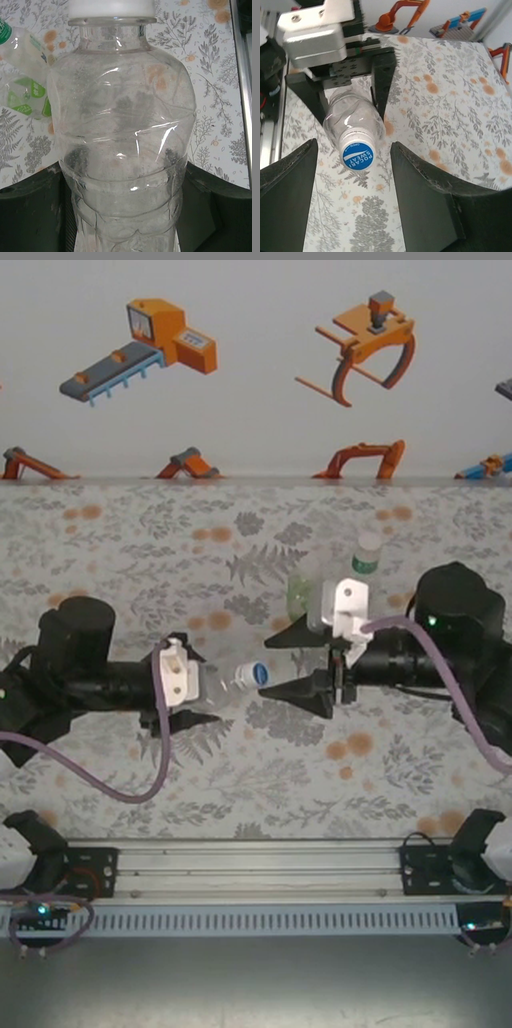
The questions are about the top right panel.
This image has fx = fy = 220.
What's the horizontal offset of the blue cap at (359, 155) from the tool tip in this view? 4 millimeters right
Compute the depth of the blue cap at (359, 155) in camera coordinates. 172 millimeters
